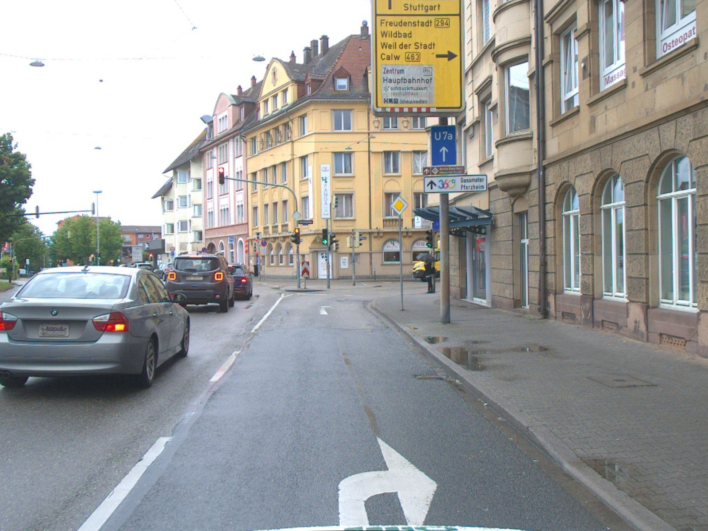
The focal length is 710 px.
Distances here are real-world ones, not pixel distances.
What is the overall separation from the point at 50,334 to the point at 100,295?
98 centimetres

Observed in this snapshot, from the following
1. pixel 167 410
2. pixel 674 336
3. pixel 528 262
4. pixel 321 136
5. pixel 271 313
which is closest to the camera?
pixel 167 410

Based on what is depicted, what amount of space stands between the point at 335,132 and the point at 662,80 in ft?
154

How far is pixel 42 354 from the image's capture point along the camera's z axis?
755 cm

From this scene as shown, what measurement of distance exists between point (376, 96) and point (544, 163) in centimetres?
421

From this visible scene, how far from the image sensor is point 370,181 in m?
57.3

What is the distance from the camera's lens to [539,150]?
56.4 ft

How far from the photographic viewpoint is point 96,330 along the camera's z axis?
773 cm

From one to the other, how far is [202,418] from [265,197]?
6050 centimetres

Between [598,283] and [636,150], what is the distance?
9.61 feet

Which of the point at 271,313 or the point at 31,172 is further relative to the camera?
the point at 31,172

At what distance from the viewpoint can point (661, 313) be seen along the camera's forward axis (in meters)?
11.4

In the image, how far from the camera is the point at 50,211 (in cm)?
5448

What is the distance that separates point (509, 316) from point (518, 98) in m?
5.89

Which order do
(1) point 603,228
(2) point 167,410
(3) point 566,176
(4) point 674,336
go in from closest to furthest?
(2) point 167,410
(4) point 674,336
(1) point 603,228
(3) point 566,176

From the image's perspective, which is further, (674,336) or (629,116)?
(629,116)

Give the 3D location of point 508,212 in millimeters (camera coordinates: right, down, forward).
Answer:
(4380, -1428, 20140)

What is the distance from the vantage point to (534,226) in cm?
1759

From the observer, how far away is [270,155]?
6519cm

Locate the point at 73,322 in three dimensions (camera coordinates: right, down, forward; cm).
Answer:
(-299, 58, 767)

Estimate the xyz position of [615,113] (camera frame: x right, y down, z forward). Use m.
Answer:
(4.76, -2.64, 12.93)

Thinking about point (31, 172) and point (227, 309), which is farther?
point (31, 172)

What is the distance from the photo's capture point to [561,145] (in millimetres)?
15757
